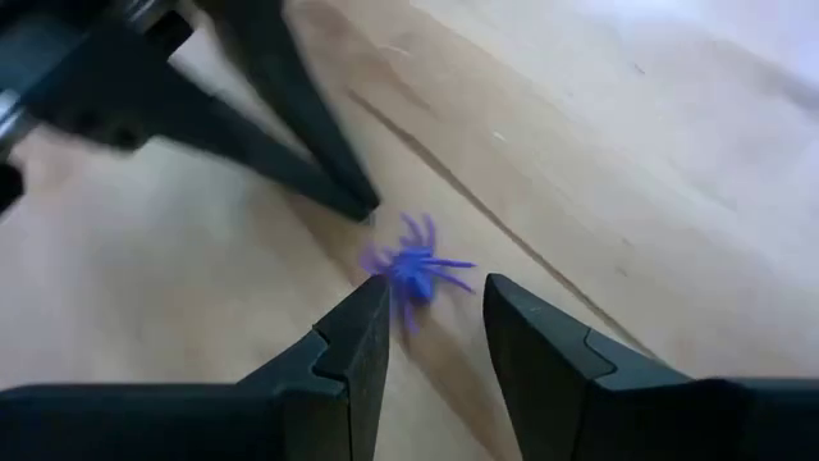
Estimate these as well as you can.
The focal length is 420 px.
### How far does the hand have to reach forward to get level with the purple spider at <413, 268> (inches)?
about 0.7 in

